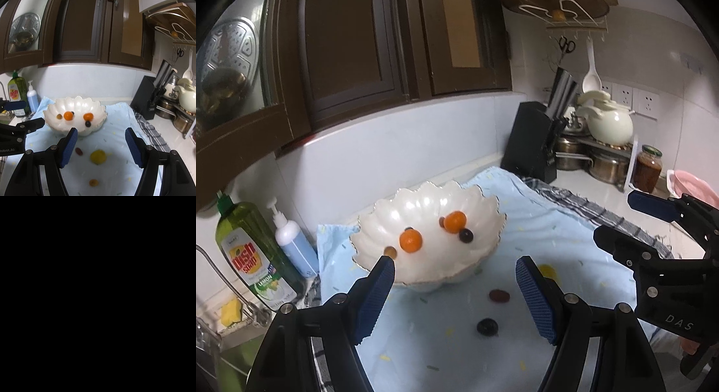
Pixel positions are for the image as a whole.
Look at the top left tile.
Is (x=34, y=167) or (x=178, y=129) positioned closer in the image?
(x=34, y=167)

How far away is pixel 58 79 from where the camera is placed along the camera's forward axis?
0.475 meters

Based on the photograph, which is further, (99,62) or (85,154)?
(99,62)

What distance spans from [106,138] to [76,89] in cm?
31.6

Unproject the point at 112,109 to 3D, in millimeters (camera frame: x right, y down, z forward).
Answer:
(83, 68, 527)

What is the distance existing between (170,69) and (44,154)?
47.3cm

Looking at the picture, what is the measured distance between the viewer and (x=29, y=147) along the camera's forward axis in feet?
0.774

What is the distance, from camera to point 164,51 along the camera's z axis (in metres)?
0.493

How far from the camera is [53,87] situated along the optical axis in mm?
487

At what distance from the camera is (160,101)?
19.03 inches

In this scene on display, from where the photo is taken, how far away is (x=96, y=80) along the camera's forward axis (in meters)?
0.521

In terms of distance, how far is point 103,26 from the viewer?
46.5cm

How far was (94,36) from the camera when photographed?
0.540 meters

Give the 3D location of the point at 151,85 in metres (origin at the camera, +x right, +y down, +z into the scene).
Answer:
(0.254, -0.062, 0.392)

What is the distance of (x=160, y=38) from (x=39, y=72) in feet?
2.755

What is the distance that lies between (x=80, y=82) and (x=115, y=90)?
217 millimetres

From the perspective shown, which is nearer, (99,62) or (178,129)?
(178,129)
